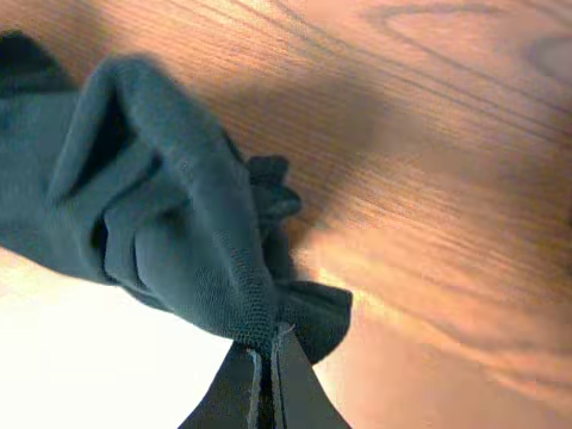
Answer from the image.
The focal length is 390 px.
depth of the surface at x=98, y=51 ... 363 mm
the surface at x=473, y=344-the surface at x=162, y=49 closer to camera ... The surface at x=473, y=344
d(the surface at x=162, y=49, the surface at x=98, y=51) ... 65 mm
lens-to-surface at x=262, y=81 distance ... 346 mm
the surface at x=536, y=33 distance to camera ... 333 mm
the surface at x=181, y=395 camera depth ... 312 mm
